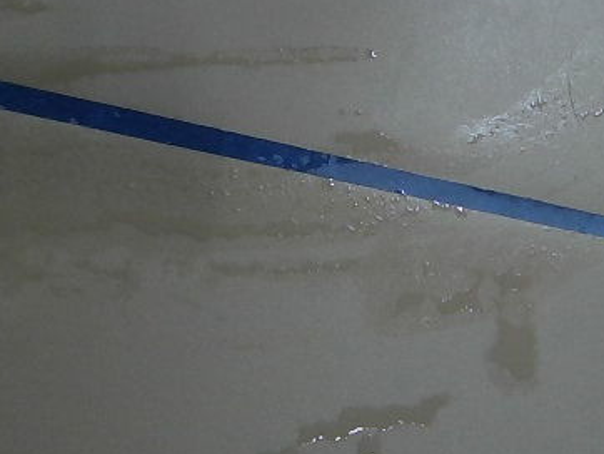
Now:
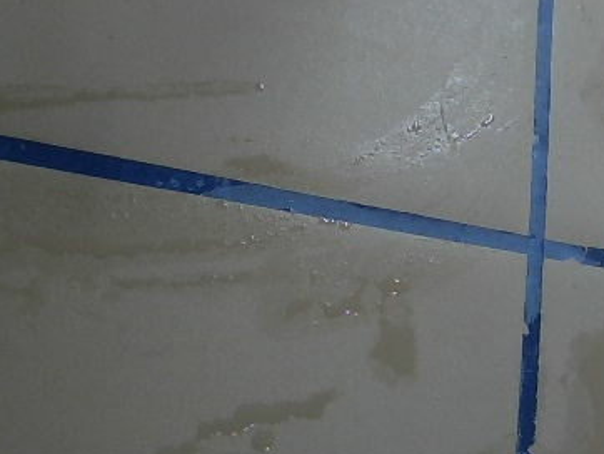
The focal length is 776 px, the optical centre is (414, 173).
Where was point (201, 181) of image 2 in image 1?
[306, 157]
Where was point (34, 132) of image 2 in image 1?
[129, 99]
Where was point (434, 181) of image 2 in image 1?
[559, 164]
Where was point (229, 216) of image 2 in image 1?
[336, 197]
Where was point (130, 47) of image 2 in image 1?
[233, 7]
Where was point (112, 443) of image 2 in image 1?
[208, 444]
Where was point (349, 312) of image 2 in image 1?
[464, 309]
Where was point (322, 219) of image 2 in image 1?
[437, 203]
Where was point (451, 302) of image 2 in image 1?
[575, 301]
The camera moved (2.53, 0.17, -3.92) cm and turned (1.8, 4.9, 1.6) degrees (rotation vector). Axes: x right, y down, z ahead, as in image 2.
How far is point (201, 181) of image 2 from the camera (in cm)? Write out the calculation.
Same point in image 1: (306, 157)
Lens distortion: small
With the camera's turn undone = (306, 157) rotated by (-1.8, -4.9, -1.6) degrees = (237, 185)
Shift in x = 237 - 201 = 36 px
Pixels from centre = 237 - 414 = -177 px
Depth = (focal length * move right - pixels from centre * move ahead) / shift = (776 * 2.53 - (-177) * (-3.92)) / 36 = (1963.28 - 693.84) / 36 = 1269.44 / 36 = 35.3 cm
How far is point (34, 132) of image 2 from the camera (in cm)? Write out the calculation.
Same point in image 1: (129, 99)
Lens distortion: small
With the camera's turn undone = (129, 99) rotated by (-1.8, -4.9, -1.6) degrees = (50, 131)
Shift in x = 50 - 34 = 16 px
Pixels from centre = 50 - 414 = -364 px
Depth = (focal length * move right - pixels from centre * move ahead) / shift = (776 * 2.53 - (-364) * (-3.92)) / 16 = (1963.28 - 1426.88) / 16 = 536.4 / 16 = 33.5 cm
